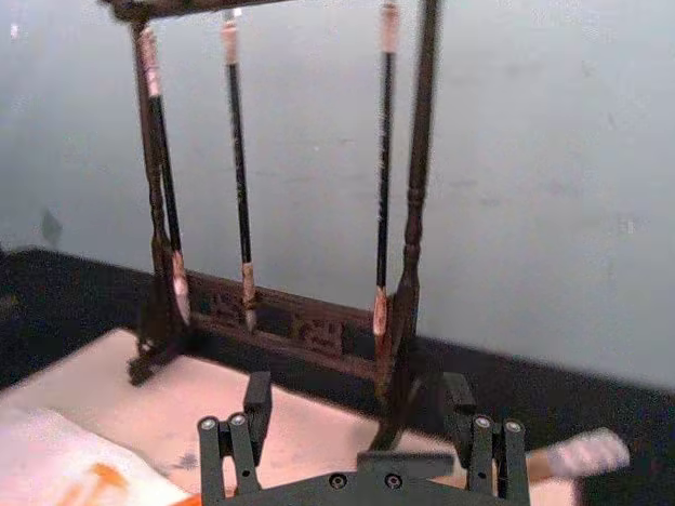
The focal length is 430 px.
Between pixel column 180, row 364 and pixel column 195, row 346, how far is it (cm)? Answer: 3.1 cm.
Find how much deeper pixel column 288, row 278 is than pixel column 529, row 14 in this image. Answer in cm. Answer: 21.2 cm.
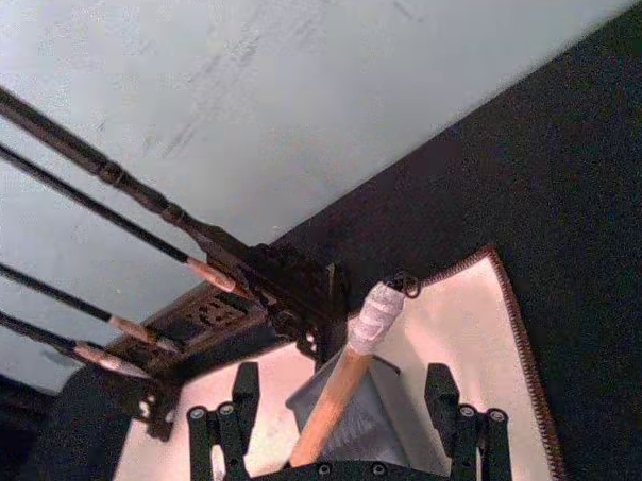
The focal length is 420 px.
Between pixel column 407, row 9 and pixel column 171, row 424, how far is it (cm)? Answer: 45.9 cm.
